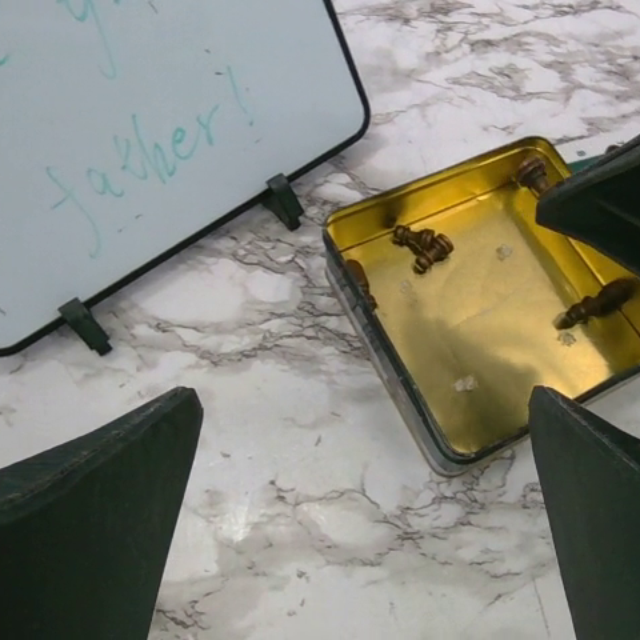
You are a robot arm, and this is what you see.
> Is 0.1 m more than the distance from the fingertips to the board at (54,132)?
No
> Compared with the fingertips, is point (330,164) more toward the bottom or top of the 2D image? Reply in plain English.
Point (330,164) is closer to the top edge than the fingertips.
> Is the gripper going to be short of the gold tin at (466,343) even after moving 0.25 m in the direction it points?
No
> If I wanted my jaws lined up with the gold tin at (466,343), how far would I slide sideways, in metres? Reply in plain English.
The left/right gap between the gripper fingers and the gold tin at (466,343) measures 0.058 m right.
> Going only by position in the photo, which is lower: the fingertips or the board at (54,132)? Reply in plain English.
The fingertips are lower in the photo.
